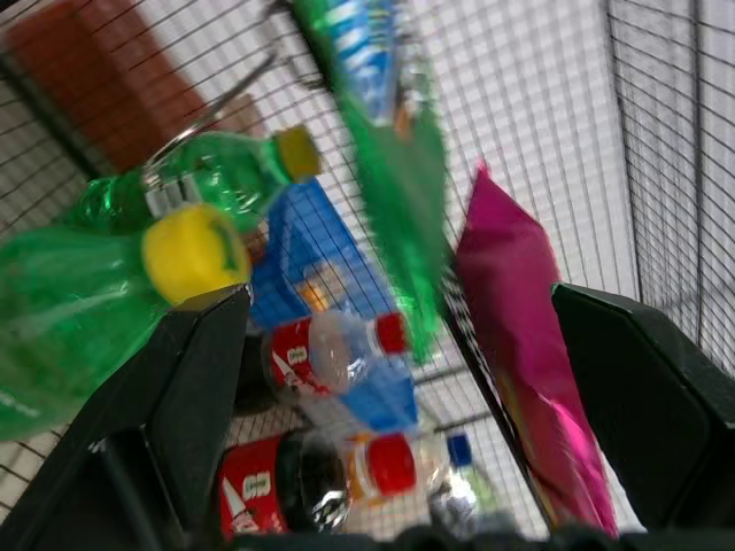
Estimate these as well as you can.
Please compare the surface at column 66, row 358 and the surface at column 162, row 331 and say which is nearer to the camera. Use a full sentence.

Between the surface at column 66, row 358 and the surface at column 162, row 331, the one closer to the camera is the surface at column 162, row 331.

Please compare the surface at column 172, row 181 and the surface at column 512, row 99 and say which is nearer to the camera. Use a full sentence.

Between the surface at column 172, row 181 and the surface at column 512, row 99, the one closer to the camera is the surface at column 172, row 181.

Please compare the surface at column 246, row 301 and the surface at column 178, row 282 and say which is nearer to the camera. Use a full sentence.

Between the surface at column 246, row 301 and the surface at column 178, row 282, the one closer to the camera is the surface at column 246, row 301.

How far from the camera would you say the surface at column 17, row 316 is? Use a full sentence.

The distance between the lens and the surface at column 17, row 316 is 12.4 centimeters.

